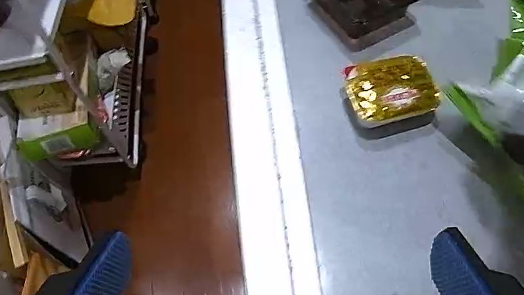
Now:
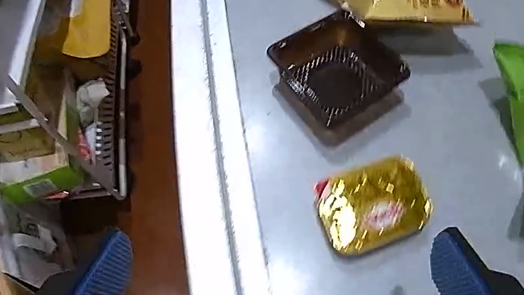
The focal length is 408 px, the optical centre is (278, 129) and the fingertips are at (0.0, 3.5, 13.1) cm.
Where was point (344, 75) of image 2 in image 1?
out of view
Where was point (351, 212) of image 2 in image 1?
[373, 91]
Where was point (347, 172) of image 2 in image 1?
[369, 63]
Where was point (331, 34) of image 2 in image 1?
out of view
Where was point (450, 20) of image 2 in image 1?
out of view
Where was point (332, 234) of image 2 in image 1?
[357, 107]
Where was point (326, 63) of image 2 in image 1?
out of view
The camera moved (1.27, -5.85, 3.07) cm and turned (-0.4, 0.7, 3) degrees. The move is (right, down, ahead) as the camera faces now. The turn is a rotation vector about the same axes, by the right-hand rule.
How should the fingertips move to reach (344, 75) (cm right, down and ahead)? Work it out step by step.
Same point in image 1: out of view, so can't triangulate
Depth ≈ 21.0 cm
Right of the camera = (x - centre x) * depth / focal length = (344 - 278) * 21.0 / 408 = 3.4 cm
Down from the camera = (y - centre y) * depth / focal length = (75 - 129) * 21.0 / 408 = -2.8 cm
From the fingertips = (right, down, depth) - fingertips = (3.4, -2.8, 21.0) - (0.0, 3.5, 13.1) = (3.4, -6.3, 7.9) cm
If I closed now, would that point be between the fingertips? no
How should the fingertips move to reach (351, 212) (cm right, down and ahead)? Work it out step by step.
Same point in image 1: (373, 91)
Lens distortion: small
Without the rotation = (373, 91) rotated by (0.4, -0.7, -3) degrees = (366, 83)
Disparity in y = 83 - 212 = -129 px
Pixels from centre = 83 - 129 = -46 px
Depth = (focal length * move down - pixels from centre * move ahead) / disparity = (408 * (-5.85) - (-46) * 3.07) / (-129) = (-2386.8 - (-141.22)) / (-129) = -2245.58 / (-129) = 17.4 cm
Right of the camera = (x - centre x) * depth / focal length = (351 - 278) * 17.4 / 408 = 3.1 cm
Down from the camera = (y - centre y) * depth / focal length = (212 - 129) * 17.4 / 408 = 3.5 cm
From the fingertips = (right, down, depth) - fingertips = (3.1, 3.5, 17.4) - (0.0, 3.5, 13.1) = (3.1, 0.0, 4.3) cm
If I closed now, would that point be between the fingertips? no
